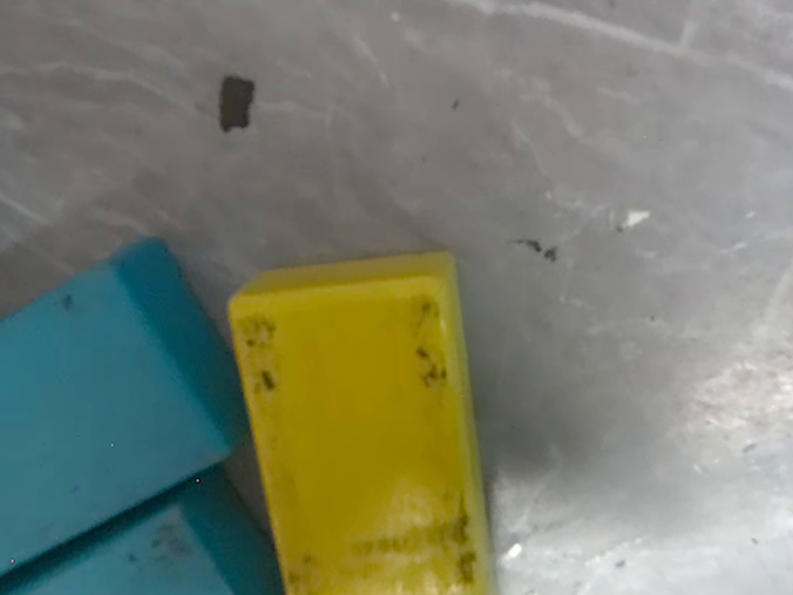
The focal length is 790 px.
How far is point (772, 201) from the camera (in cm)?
11.0
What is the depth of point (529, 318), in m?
0.116
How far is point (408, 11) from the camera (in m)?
0.105
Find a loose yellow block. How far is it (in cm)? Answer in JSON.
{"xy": [375, 546], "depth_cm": 11.0}
